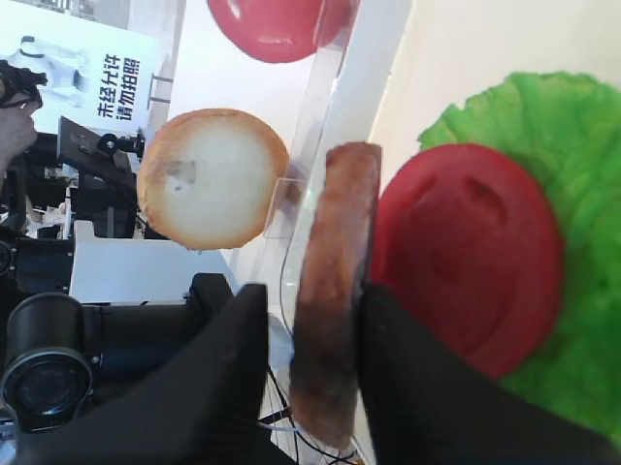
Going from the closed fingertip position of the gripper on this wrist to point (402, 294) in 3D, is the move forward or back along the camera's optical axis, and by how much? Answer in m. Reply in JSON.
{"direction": "forward", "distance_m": 0.055}

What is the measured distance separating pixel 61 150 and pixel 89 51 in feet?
6.03

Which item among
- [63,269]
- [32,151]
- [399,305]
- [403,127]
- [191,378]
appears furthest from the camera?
[32,151]

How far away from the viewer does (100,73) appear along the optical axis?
262.7cm

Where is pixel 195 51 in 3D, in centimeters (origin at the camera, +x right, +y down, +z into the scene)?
(-14.3, -20.1, 57.8)

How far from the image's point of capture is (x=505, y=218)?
0.14 metres

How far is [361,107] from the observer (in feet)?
0.81

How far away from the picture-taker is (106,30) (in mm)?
2579

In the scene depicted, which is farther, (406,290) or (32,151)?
(32,151)

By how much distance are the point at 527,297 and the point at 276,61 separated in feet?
0.63

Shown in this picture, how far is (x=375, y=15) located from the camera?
0.750 feet

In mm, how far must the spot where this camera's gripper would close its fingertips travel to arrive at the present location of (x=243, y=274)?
292

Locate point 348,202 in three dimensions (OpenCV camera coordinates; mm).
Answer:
(9, -4, 120)

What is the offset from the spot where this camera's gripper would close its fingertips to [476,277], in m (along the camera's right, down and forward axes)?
(0.051, -0.006, 0.026)

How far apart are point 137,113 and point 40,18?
2.122 feet

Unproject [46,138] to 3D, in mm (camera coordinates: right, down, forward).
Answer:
(-764, -227, 1366)

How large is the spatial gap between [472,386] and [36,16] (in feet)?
9.62

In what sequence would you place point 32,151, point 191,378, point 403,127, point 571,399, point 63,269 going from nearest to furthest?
point 191,378, point 571,399, point 403,127, point 63,269, point 32,151

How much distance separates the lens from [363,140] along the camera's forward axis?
0.25m

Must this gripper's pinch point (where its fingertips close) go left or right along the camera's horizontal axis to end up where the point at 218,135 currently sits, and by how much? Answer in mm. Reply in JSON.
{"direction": "left", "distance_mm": 56}

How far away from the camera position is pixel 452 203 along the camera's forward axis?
0.16 m

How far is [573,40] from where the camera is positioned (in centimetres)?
15.7

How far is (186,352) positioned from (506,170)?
10.5cm

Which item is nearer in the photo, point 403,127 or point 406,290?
point 406,290

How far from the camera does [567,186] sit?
0.14m

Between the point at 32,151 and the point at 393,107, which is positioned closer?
the point at 393,107

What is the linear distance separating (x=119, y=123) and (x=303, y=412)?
9.594ft
